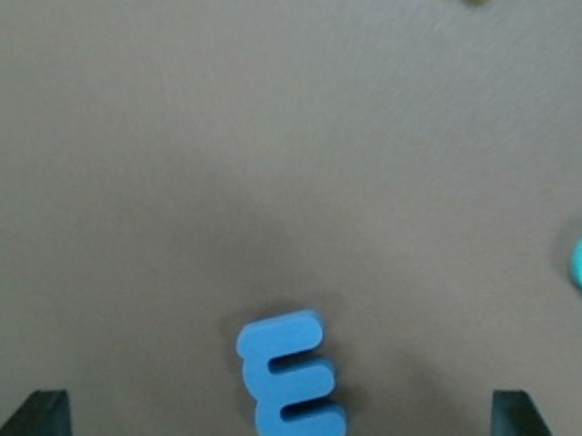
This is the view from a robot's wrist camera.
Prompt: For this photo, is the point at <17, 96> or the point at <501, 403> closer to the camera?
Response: Pretty sure it's the point at <501, 403>.

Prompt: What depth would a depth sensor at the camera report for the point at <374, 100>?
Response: About 195mm from the camera.

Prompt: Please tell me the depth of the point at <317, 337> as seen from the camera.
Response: About 200mm.

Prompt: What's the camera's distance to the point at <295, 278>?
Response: Roughly 203mm from the viewpoint.

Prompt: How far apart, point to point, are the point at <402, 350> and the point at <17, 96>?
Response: Around 129mm.

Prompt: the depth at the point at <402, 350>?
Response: Around 205mm.

